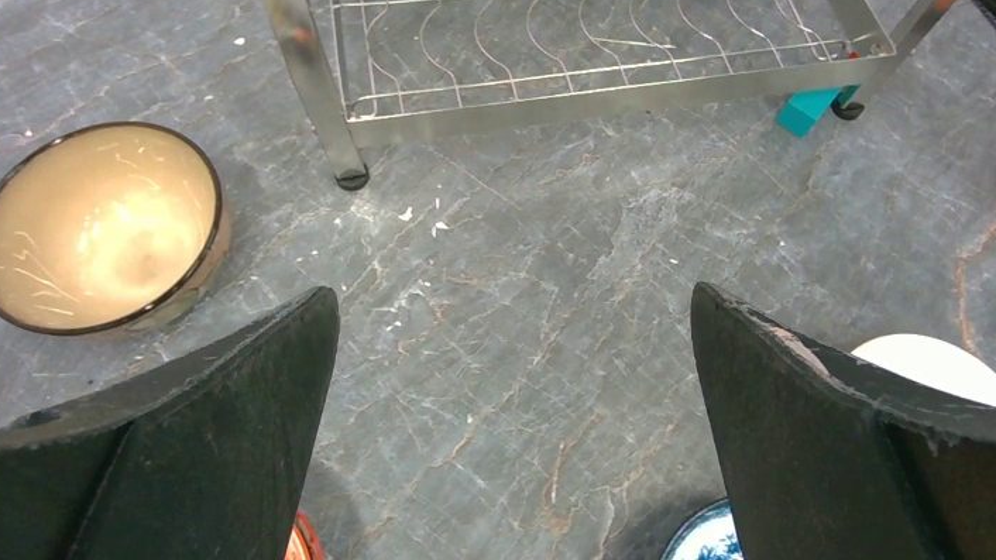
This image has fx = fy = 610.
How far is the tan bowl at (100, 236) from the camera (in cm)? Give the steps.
True span ≈ 12.1 cm
Edge pixels: (92, 125), (106, 329)
Span in pixels = sqrt((106 - 92)^2 + (329 - 125)^2) = 204 px
Depth = focal length * true span / span in pixels = 610 * 12.1 / 204 = 36.2 cm
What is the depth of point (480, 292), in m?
0.396
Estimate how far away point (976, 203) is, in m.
0.445
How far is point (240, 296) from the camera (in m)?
0.387
